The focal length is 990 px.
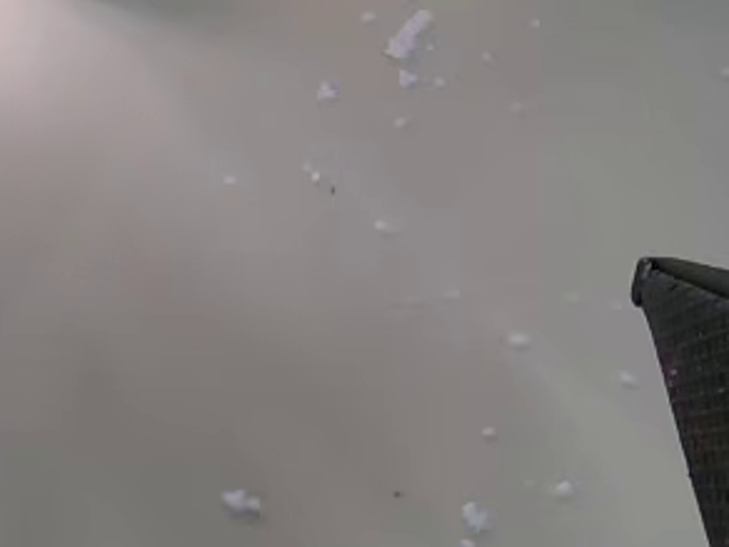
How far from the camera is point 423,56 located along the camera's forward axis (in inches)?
9.25

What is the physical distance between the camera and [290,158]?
0.724ft

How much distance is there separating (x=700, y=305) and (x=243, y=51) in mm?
161

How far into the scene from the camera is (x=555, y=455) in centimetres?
19.2

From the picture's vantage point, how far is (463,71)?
23.3cm

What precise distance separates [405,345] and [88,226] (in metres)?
0.073

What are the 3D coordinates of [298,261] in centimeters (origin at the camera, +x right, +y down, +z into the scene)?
(-1.4, -0.3, 20.8)

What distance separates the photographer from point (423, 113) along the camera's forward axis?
227mm

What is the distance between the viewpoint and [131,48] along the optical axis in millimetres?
236

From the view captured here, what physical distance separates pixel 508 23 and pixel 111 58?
0.096 m

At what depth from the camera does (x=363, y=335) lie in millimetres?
201

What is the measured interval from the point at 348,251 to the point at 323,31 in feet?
0.203

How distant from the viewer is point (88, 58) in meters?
0.234

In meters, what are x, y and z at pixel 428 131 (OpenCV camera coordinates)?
(0.014, -0.032, 0.225)

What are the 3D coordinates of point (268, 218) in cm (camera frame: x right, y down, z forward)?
(-2.1, -1.2, 21.3)

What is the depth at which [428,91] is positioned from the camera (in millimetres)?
230
